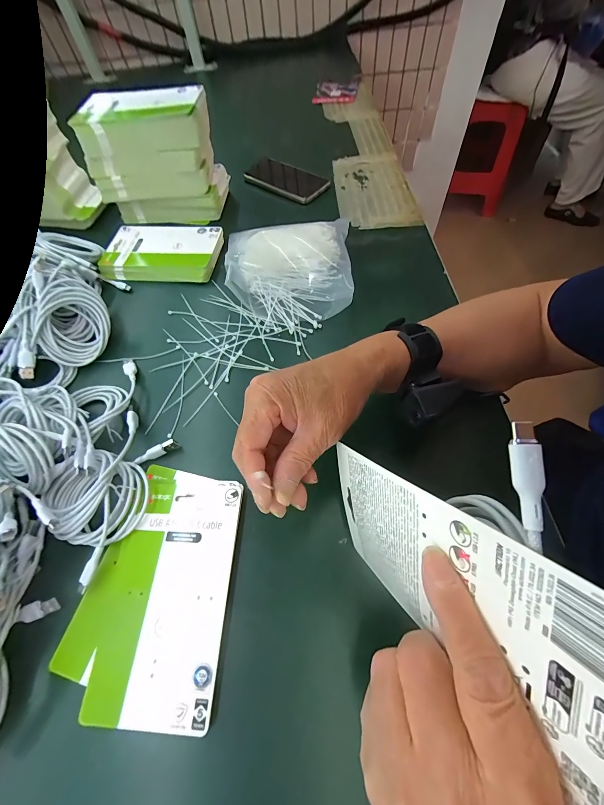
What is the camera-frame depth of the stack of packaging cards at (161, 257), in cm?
50.3
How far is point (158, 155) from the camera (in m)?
0.458
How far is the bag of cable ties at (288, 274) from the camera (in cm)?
45.0
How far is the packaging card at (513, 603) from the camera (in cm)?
17.2
